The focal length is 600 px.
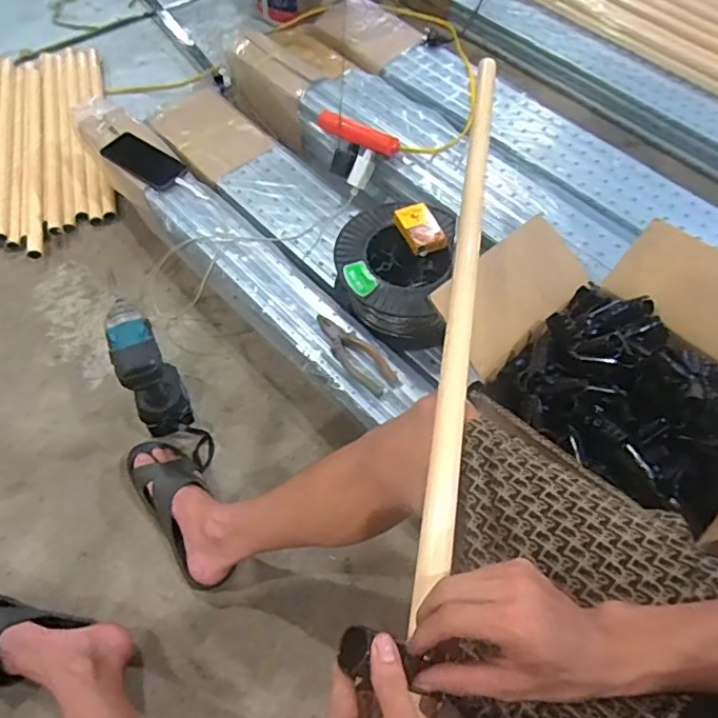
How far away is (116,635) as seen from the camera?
79.4 cm

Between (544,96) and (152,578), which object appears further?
(544,96)

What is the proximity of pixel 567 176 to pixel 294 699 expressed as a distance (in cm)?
106.4

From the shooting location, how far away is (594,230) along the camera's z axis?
1.157 meters

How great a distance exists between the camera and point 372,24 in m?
1.446

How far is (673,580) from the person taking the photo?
1.454 ft

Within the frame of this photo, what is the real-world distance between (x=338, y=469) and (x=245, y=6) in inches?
55.70

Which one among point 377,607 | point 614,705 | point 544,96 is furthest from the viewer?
point 544,96

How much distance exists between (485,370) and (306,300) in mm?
311

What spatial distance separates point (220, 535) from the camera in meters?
0.795

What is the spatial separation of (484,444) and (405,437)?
89mm

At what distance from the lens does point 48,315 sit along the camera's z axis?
1.113 meters

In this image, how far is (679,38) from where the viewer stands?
1.367 m

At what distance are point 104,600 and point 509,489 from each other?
25.19 inches

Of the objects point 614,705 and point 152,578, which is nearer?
point 614,705

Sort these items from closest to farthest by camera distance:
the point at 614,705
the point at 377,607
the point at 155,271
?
the point at 614,705 → the point at 377,607 → the point at 155,271

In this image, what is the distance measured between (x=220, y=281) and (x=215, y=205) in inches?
6.32

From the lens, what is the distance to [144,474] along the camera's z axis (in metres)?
0.881

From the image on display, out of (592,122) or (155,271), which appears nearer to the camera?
(155,271)

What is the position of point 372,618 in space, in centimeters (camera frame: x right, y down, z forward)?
(1.9, 37.3, 86.0)

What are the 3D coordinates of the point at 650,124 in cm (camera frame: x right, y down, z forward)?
(66.2, -53.3, 136.0)

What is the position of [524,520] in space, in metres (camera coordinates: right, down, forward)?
(0.136, 0.133, 0.490)

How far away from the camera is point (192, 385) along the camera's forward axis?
1040 mm
